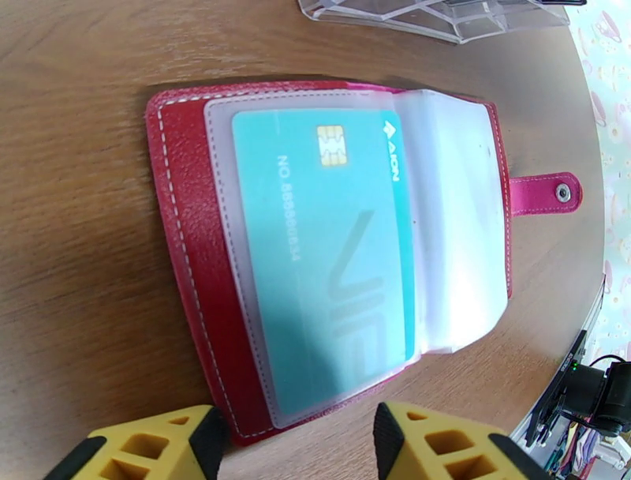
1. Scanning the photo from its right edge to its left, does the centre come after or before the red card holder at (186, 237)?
before
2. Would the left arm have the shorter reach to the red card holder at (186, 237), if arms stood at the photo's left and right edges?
yes
